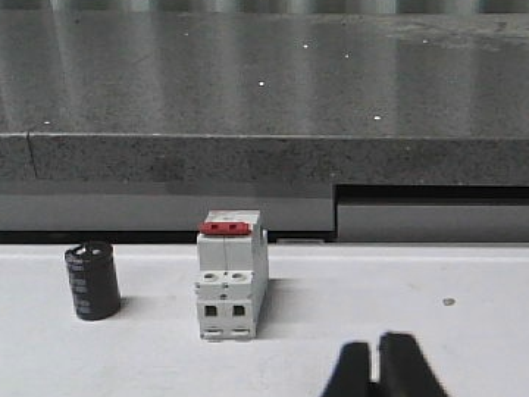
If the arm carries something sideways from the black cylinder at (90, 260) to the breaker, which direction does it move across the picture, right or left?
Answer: Right.
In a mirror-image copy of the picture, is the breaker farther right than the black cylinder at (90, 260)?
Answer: No.
